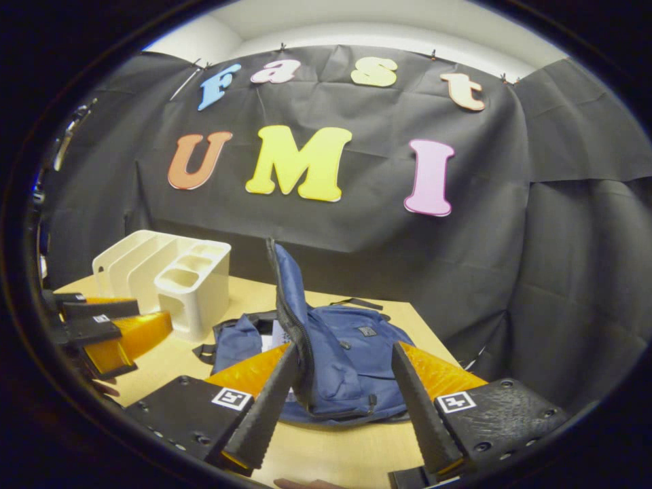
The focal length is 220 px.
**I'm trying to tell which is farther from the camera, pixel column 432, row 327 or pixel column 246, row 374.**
Pixel column 432, row 327

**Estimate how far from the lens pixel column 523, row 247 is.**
Approximately 56.2cm

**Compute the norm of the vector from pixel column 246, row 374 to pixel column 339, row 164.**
Approximately 75.2cm

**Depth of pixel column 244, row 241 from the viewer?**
Approximately 78.3cm

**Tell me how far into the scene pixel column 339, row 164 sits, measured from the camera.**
Approximately 72.6cm

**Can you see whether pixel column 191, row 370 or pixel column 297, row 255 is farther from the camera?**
Pixel column 297, row 255

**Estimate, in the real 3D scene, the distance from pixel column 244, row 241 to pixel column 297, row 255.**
Approximately 21.3cm

